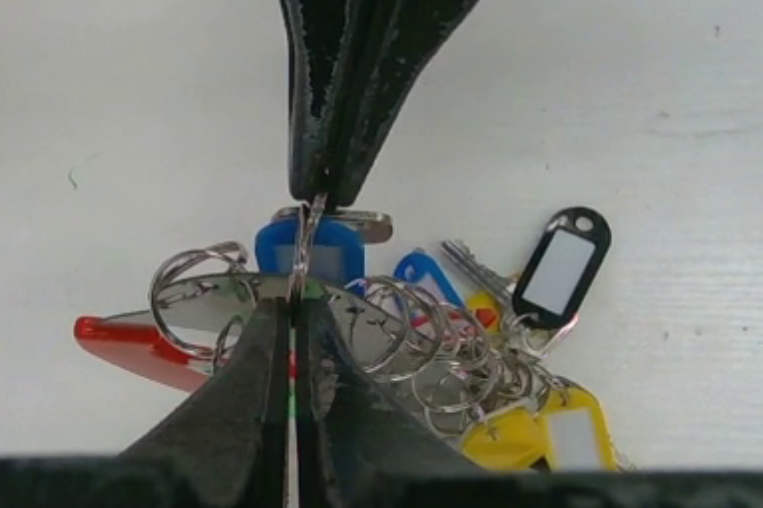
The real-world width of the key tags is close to 0.9 inches.
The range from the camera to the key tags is 10.5 inches.
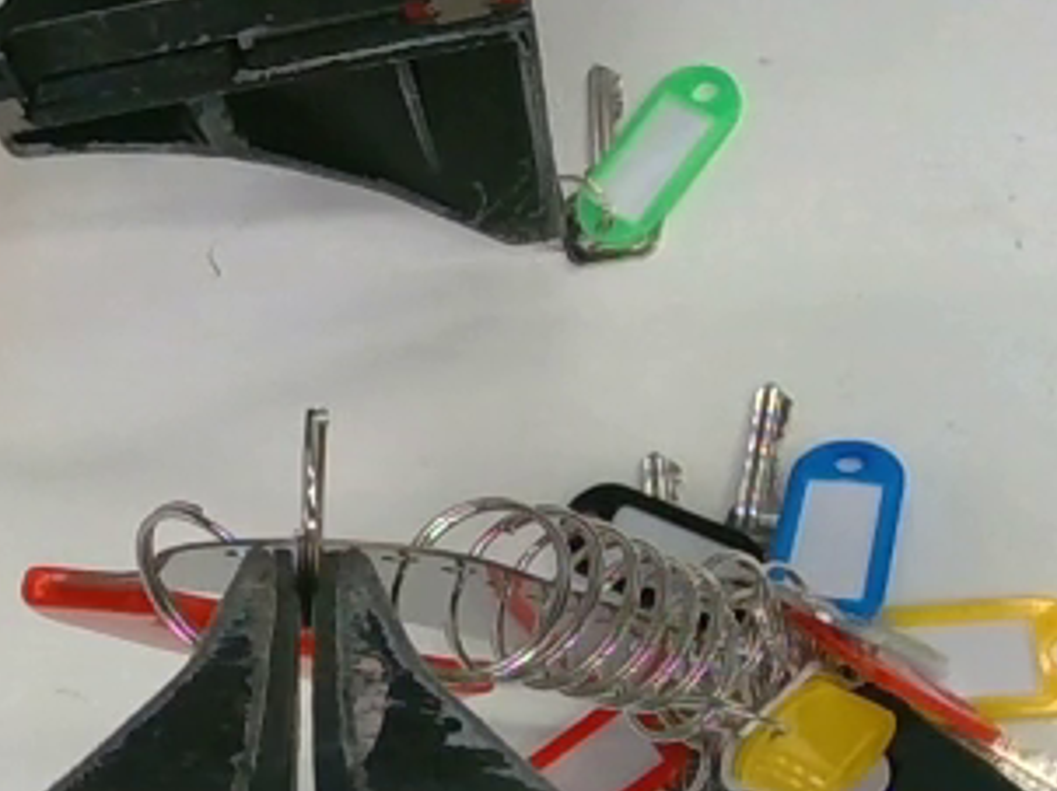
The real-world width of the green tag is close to 0.9 inches.
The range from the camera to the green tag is 12.5 inches.
